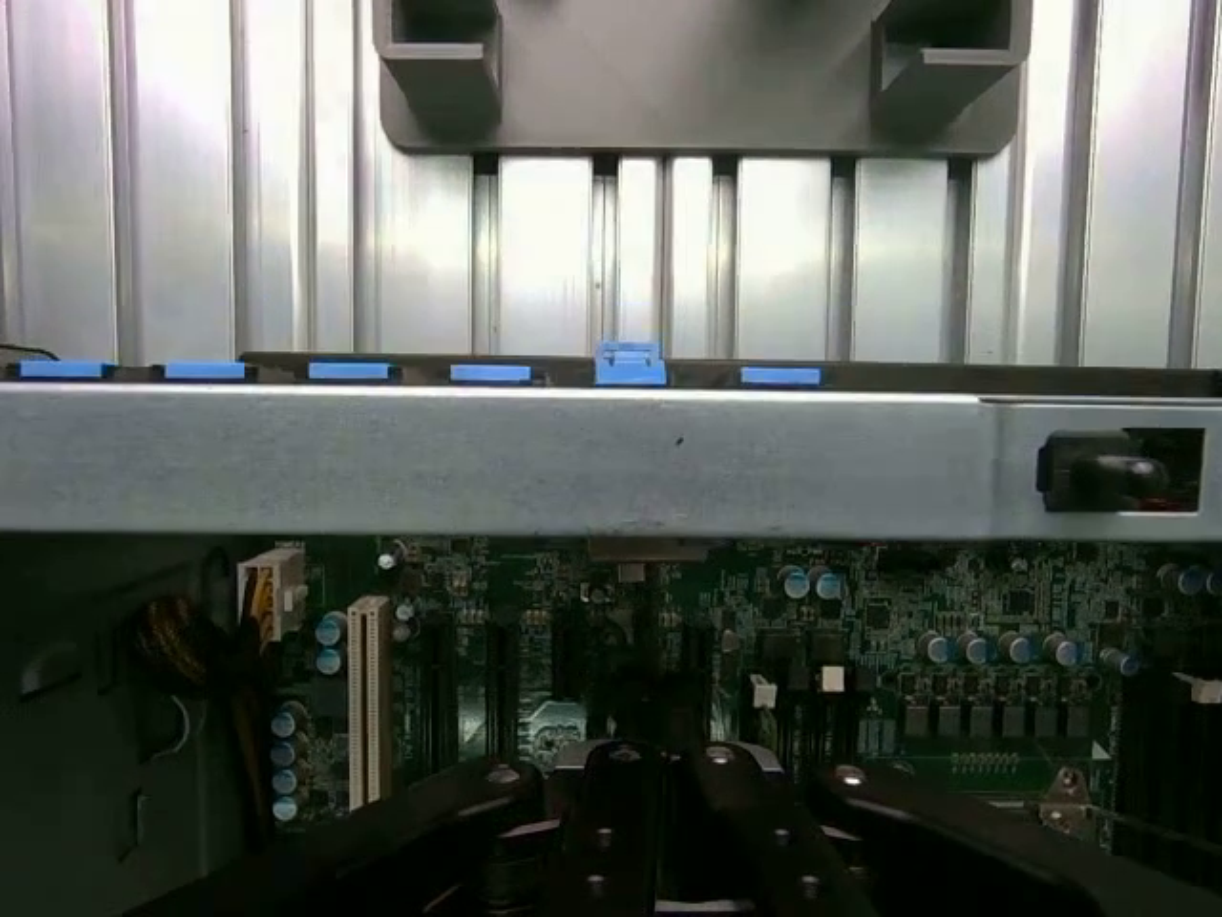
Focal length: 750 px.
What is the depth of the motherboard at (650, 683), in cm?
24.2
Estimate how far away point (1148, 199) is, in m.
0.252
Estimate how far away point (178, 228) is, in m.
0.247
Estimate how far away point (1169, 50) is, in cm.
25.0
